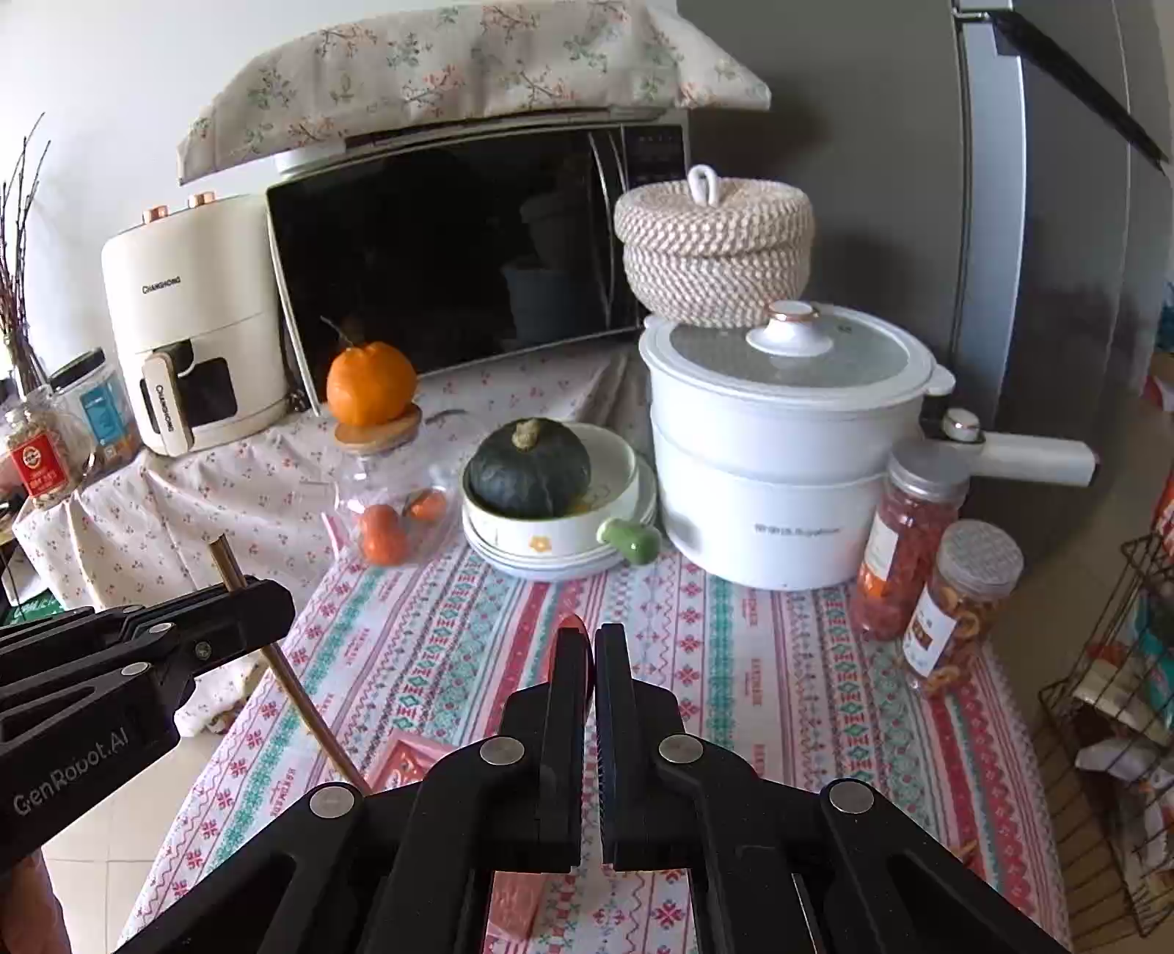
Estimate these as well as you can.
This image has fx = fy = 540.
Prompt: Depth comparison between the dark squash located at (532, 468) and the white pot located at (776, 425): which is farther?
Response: The dark squash

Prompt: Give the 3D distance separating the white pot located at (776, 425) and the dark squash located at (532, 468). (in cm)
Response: 19.8 cm

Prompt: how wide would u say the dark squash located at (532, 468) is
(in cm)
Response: 10.6 cm

